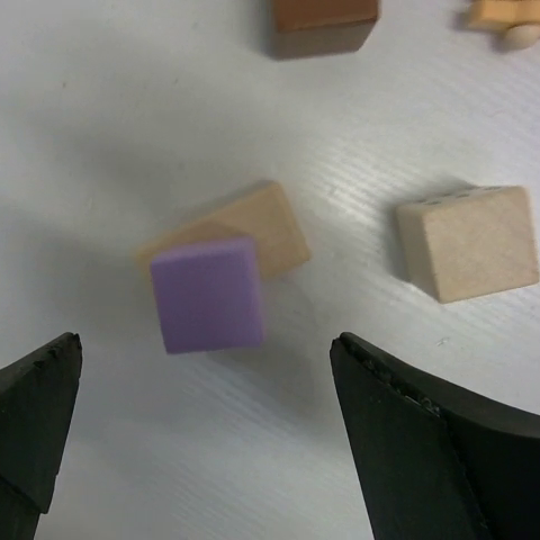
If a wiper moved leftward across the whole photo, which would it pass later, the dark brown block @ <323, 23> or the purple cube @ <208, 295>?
The purple cube

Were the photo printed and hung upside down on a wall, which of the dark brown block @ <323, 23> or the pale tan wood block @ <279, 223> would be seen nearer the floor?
The dark brown block

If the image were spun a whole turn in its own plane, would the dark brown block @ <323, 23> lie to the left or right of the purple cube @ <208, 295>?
Right

